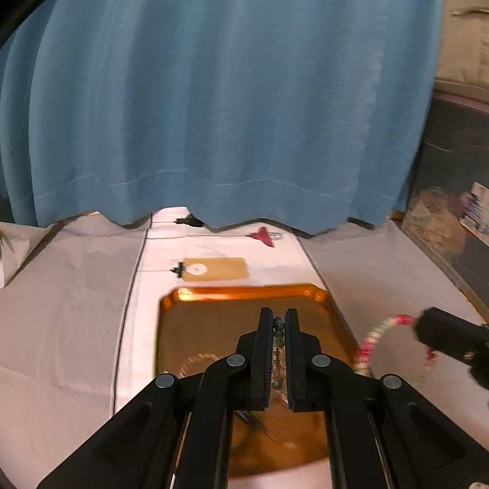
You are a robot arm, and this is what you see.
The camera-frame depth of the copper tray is 34.5cm.
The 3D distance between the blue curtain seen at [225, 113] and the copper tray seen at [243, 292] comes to 28.9cm.
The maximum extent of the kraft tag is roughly 11.1cm.
